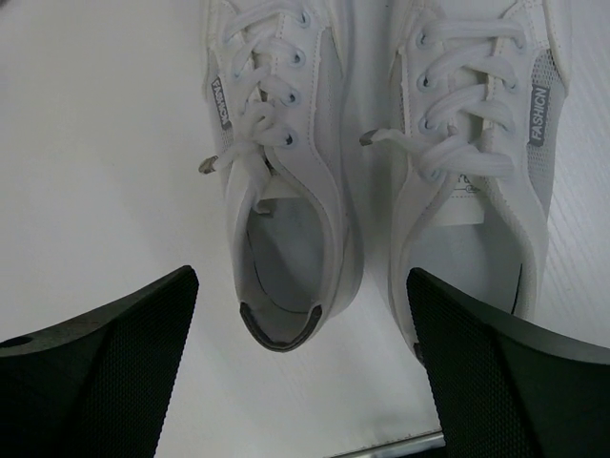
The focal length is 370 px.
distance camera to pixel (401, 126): 17 cm.
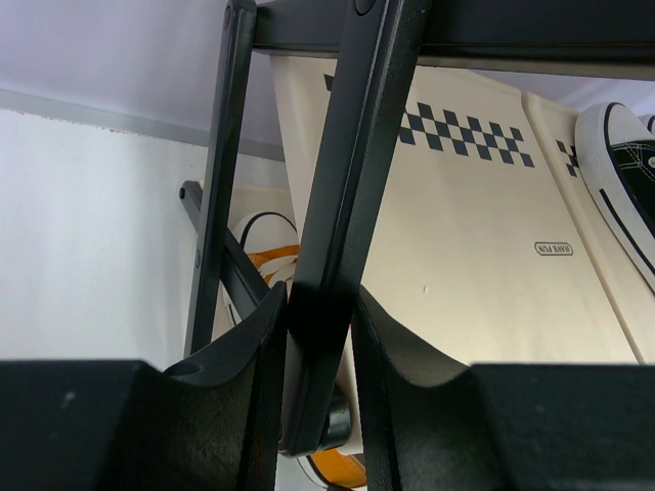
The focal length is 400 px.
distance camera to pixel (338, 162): 12 cm.
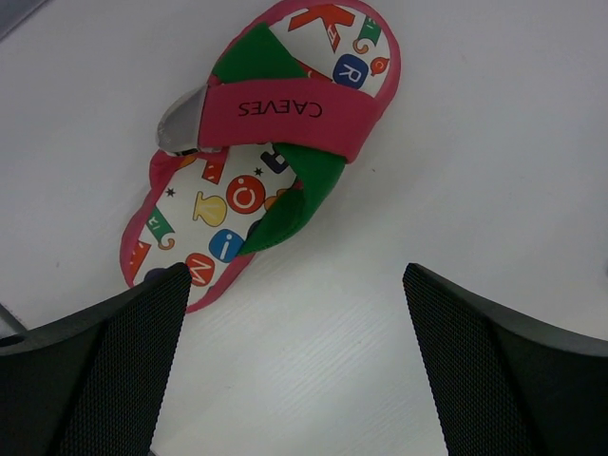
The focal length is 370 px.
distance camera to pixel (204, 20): 26 cm.
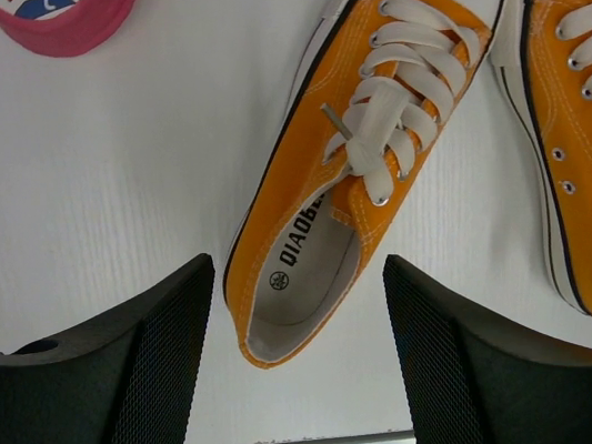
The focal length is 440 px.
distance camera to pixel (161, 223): 26 cm.
